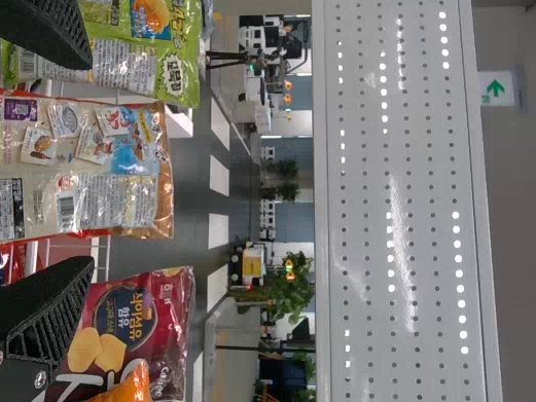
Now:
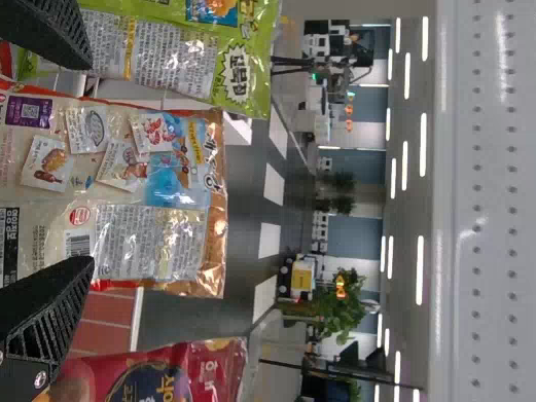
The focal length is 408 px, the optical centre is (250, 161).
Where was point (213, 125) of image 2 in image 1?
[157, 114]
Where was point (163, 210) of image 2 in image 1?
[125, 176]
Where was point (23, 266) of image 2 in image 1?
[28, 220]
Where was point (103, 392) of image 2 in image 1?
[92, 304]
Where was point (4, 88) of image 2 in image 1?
[0, 93]
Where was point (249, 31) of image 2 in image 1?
[180, 42]
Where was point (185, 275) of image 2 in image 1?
[144, 223]
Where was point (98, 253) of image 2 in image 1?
[79, 209]
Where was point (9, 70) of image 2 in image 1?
out of view
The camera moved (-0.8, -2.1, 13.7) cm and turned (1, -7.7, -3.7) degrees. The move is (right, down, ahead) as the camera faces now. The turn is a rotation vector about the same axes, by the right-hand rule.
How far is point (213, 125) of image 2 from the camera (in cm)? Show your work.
Match in image 1: (157, 114)
Lens distortion: small
With the camera's turn undone = (157, 114) rotated by (-1, 7.7, 3.7) degrees = (216, 118)
Shift in y = 118 - 125 = -7 px, too small to triangulate
Depth ~ 36.5 cm
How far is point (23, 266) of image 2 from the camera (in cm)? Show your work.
Match in image 1: (28, 220)
Lens distortion: small
With the camera's turn undone = (28, 220) rotated by (-1, 7.7, 3.7) degrees = (91, 212)
Shift in x = 91 - 23 = 68 px
Pixels from centre = 91 - 250 = -159 px
Depth = (focal length * move right - pixels from centre * move ahead) / shift = (408 * (-0.8) - (-159) * 13.7) / 68 = (-326.4 - (-2178.3)) / 68 = 1851.9 / 68 = 27.2 cm
